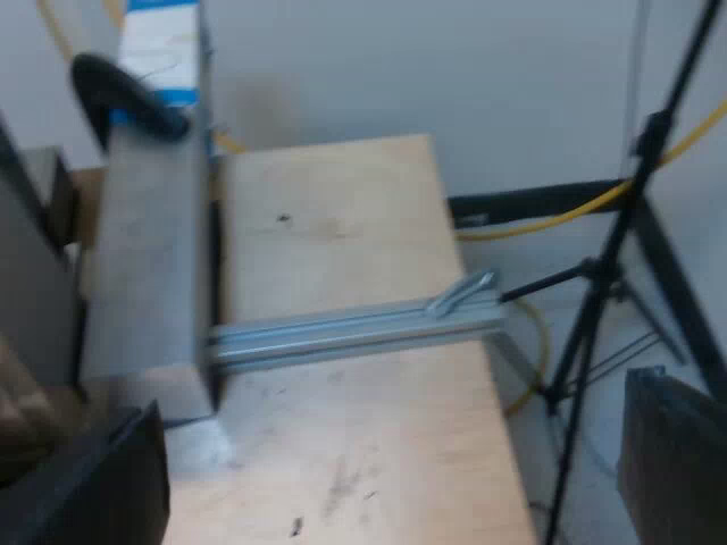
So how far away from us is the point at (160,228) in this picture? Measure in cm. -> About 56.0 centimetres.
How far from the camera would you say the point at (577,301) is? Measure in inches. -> About 63.2 inches.
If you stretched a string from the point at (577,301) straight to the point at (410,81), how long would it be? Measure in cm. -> About 65.8 centimetres.
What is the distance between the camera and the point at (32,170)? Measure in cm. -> About 62.1 centimetres.
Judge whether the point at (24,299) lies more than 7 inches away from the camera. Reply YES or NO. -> YES.
